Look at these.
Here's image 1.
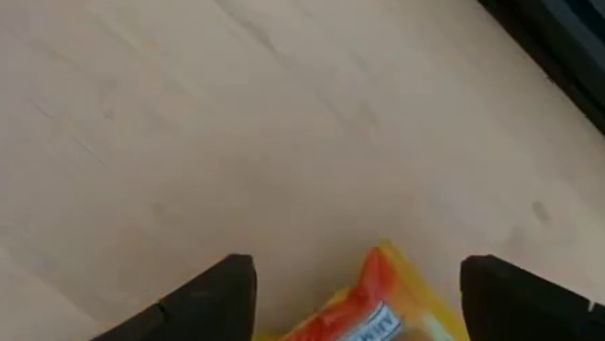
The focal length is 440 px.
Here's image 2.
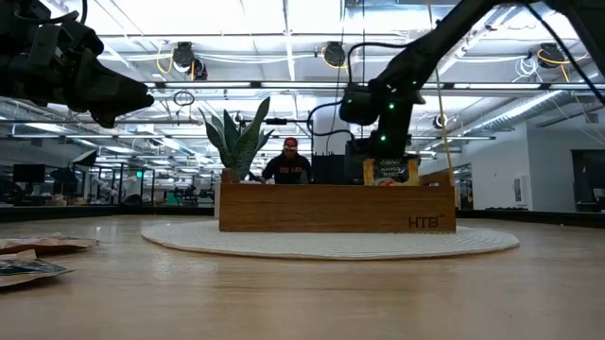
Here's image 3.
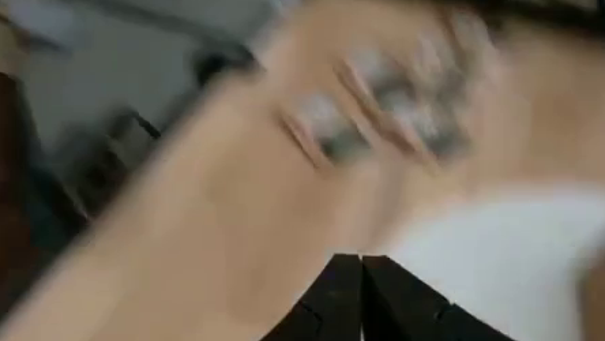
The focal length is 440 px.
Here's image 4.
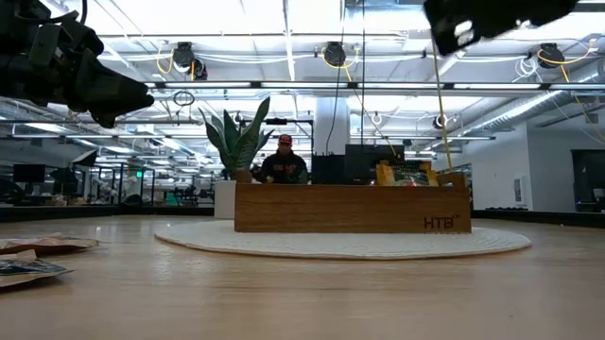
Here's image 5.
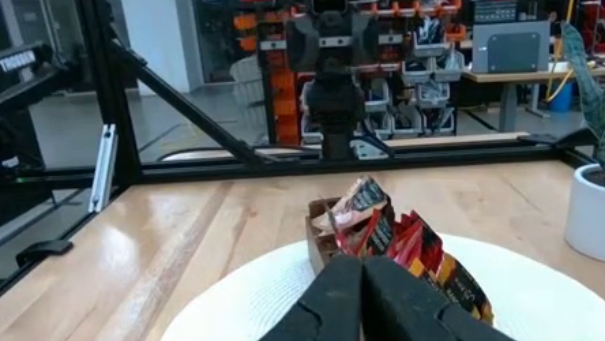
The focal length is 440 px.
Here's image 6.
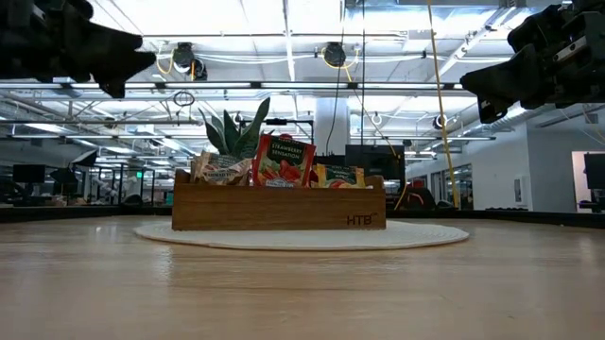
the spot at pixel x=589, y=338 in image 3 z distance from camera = 25.1 centimetres
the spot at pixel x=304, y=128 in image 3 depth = 37.0 centimetres
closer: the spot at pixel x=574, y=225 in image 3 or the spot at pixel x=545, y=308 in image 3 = The spot at pixel x=545, y=308 in image 3
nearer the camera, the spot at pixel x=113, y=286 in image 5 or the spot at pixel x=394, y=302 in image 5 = The spot at pixel x=394, y=302 in image 5
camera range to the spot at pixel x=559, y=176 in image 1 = 14.5 centimetres
